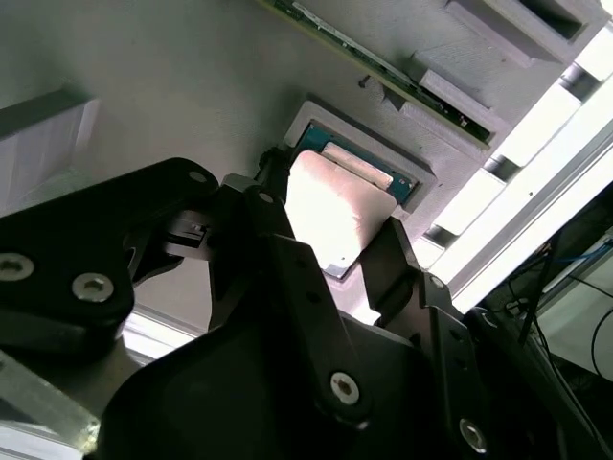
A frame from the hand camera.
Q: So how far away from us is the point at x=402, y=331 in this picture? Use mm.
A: roughly 110 mm
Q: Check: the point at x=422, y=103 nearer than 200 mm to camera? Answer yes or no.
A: yes
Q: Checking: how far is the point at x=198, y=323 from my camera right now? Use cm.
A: roughly 20.3 cm
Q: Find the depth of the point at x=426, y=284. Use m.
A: roughly 0.119 m
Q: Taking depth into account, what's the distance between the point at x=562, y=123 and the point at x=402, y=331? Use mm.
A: roughly 110 mm
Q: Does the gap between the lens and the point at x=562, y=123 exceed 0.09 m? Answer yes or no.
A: yes
